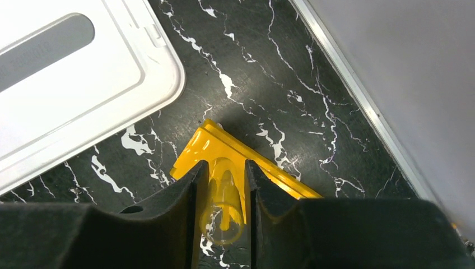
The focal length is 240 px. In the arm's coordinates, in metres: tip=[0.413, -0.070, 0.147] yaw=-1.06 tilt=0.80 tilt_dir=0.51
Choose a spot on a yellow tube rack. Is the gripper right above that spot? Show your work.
Yellow tube rack: at (224, 148)
Spot straight below the gripper: (227, 154)
Gap right in the picture ≈ -0.003 m
Gap up in the picture ≈ 0.005 m
Picture right, in the arm's axes = (cos(yaw), sin(yaw)) = (cos(-1.06), sin(-1.06)) = (0.489, -0.872)
Picture up, in the arm's axes = (-sin(yaw), cos(yaw)) = (0.872, 0.489)
Move = gap right × picture right + gap up × picture up = -0.003 × (0.489, -0.872) + 0.005 × (0.872, 0.489) = (0.003, 0.005) m
Target = tip + move = (0.413, -0.070) + (0.003, 0.005) = (0.416, -0.065) m
Length of the move = √(0.003² + 0.005²) = 0.006 m
Lined up (within 0.02 m)? 0.006 < 0.02, so yes
